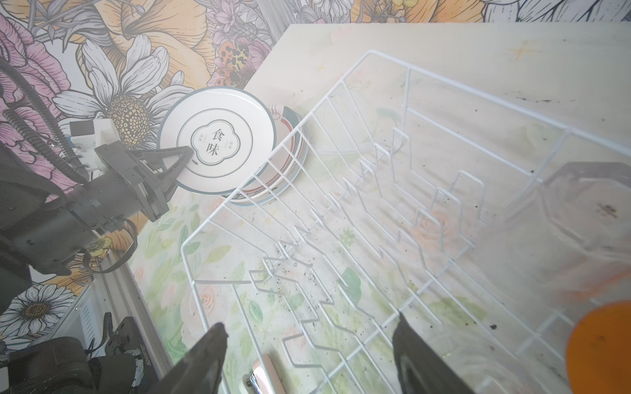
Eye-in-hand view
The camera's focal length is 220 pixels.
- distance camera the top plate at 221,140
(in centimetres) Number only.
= 35.7
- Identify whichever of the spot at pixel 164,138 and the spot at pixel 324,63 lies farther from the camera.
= spot at pixel 324,63
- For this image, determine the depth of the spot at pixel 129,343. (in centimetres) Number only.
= 40.2
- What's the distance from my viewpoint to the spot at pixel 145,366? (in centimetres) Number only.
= 36.5
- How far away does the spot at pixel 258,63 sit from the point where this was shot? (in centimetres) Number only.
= 64.8
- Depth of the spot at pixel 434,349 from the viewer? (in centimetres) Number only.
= 23.1
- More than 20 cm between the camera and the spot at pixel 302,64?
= Yes
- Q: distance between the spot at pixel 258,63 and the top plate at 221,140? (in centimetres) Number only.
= 41.5
